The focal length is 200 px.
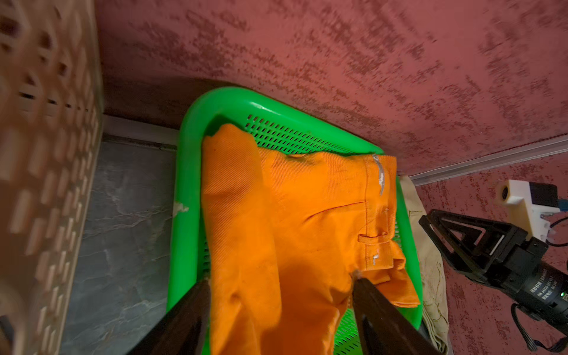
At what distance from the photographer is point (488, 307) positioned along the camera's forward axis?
0.55 metres

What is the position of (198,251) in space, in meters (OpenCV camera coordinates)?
(-0.060, 0.050, 0.141)

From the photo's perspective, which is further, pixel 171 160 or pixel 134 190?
pixel 171 160

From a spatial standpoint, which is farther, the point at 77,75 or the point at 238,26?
the point at 238,26

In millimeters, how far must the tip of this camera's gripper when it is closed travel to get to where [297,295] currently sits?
158

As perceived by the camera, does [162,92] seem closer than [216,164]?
No

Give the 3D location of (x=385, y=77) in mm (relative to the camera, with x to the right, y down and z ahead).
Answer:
(110, -99, 213)

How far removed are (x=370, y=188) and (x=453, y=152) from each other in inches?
14.06

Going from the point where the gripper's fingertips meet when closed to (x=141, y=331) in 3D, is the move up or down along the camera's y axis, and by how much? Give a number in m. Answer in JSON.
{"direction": "down", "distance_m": 0.082}

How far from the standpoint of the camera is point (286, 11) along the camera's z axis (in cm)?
14.3

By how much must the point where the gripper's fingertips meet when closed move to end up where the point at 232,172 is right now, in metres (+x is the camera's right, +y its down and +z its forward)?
(-0.041, -0.053, 0.069)

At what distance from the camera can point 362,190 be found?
31.4 centimetres

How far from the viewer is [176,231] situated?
0.13 meters

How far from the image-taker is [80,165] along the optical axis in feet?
0.46

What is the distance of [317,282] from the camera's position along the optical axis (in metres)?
0.26

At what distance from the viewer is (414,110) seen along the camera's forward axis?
0.933 ft

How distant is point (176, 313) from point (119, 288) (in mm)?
160

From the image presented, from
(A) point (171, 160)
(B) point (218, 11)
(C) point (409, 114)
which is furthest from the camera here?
(C) point (409, 114)

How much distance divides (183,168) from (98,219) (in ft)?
0.36

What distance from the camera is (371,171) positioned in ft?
1.03

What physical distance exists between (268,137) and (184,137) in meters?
0.12

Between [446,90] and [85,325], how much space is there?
0.43 m

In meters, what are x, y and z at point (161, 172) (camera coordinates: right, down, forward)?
(-0.136, -0.003, 0.224)

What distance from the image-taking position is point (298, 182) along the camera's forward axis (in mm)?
287

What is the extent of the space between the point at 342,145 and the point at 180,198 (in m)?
0.23

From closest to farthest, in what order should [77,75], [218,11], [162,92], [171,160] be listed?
1. [77,75]
2. [218,11]
3. [162,92]
4. [171,160]

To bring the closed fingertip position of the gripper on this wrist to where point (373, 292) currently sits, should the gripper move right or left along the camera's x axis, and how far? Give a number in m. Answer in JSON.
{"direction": "right", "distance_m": 0.037}
